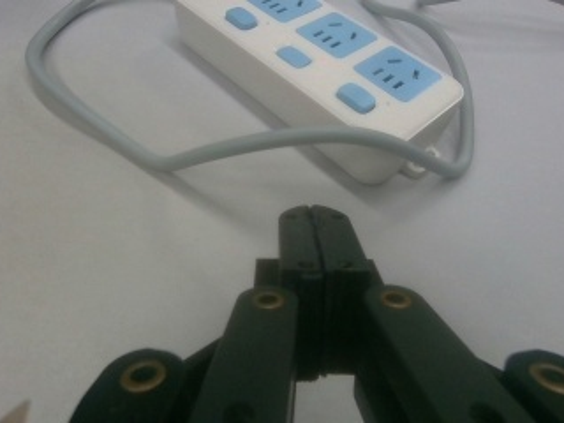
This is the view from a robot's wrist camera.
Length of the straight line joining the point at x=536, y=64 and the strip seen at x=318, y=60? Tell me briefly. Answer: roughly 17.0 centimetres
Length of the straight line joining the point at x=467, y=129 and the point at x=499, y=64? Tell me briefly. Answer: roughly 8.8 centimetres
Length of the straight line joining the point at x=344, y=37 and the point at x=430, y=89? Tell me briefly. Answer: roughly 5.5 centimetres
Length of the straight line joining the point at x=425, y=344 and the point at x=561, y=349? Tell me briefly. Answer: roughly 13.3 centimetres
